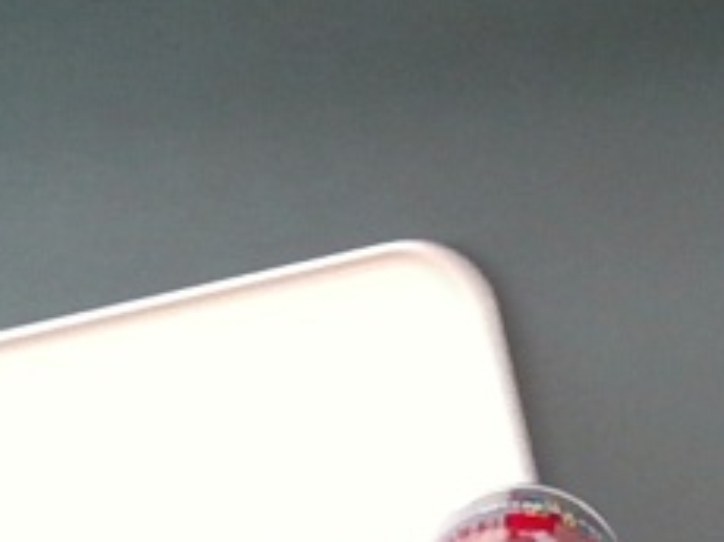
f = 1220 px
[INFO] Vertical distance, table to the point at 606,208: 0.00 metres
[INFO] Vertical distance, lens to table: 0.49 metres
